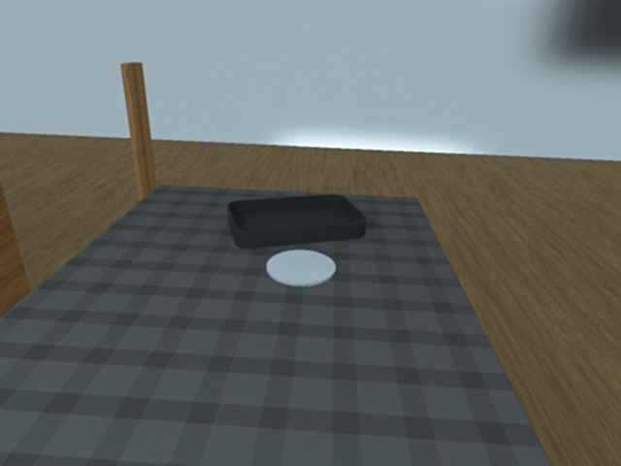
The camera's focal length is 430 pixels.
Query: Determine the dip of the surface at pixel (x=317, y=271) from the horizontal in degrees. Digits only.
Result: 0
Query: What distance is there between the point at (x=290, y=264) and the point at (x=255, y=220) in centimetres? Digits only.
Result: 16.3
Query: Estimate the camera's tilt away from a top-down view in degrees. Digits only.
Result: 66
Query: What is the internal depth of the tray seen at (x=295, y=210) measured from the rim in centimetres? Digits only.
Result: 2.4
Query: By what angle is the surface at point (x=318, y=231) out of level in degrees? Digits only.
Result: 89
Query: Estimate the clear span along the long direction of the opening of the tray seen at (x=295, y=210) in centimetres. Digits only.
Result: 20.3
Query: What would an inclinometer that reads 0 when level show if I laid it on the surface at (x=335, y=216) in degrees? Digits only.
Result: 0
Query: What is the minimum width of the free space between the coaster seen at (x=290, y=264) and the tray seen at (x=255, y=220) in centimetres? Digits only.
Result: 2.5
